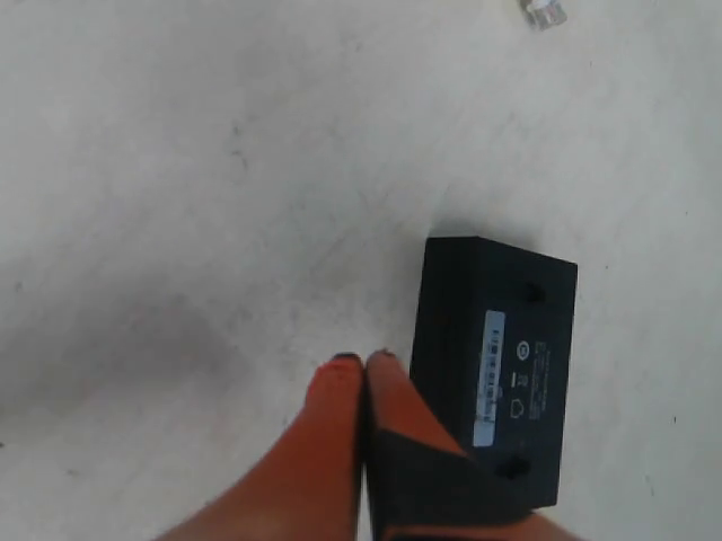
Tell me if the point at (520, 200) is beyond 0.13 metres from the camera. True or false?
True.
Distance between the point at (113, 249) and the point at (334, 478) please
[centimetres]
8.4 centimetres.
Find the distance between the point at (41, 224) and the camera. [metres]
0.121 metres.
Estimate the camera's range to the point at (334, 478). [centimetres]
7.1 centimetres.
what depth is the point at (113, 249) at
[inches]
5.1 inches.
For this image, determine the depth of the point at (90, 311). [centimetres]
12.6 centimetres.
